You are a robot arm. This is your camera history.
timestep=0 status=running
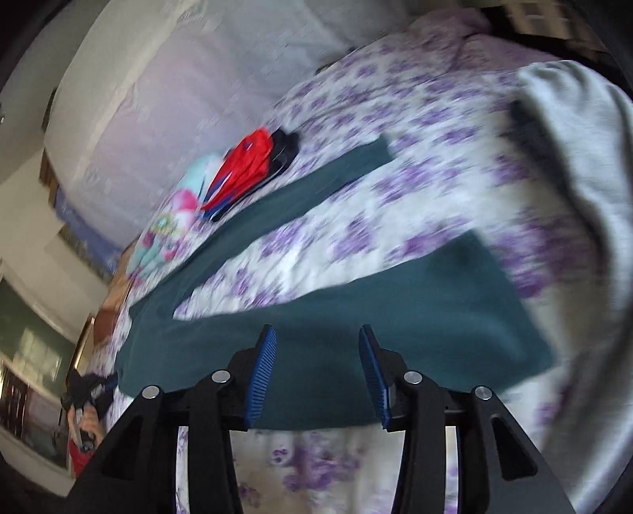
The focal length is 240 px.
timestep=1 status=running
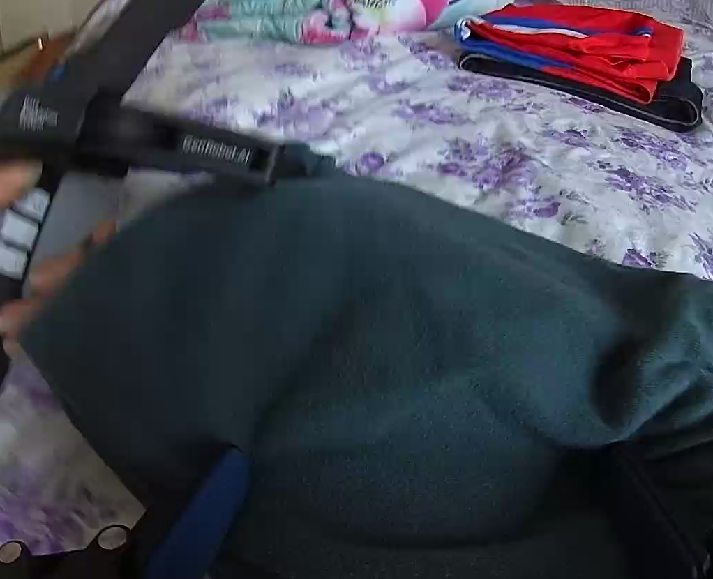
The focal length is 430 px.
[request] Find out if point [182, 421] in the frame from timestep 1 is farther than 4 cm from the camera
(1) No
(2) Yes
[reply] 2
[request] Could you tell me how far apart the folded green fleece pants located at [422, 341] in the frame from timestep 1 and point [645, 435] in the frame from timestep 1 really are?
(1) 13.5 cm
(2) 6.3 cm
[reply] 2
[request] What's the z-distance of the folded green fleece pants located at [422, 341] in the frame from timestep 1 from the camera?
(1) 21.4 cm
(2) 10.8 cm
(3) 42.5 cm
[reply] 2
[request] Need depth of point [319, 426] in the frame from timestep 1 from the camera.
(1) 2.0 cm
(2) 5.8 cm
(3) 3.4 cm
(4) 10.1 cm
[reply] 4
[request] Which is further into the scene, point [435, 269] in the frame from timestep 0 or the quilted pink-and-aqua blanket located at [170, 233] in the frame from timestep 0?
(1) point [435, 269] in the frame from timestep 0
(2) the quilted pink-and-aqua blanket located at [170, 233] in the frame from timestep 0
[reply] 2
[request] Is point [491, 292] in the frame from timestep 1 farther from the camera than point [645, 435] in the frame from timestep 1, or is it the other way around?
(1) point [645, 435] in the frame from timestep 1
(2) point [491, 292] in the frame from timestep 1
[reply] 2
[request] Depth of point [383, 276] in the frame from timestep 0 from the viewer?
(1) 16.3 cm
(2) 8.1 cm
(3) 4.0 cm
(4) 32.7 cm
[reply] 1
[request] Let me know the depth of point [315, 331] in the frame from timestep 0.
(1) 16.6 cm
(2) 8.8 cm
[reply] 1
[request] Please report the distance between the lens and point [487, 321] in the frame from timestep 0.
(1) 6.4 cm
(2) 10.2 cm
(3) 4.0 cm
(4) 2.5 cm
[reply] 2
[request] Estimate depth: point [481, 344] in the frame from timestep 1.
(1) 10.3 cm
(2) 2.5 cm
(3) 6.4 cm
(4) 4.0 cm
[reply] 1
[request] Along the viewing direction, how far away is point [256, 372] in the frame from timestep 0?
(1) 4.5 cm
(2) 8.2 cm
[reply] 2
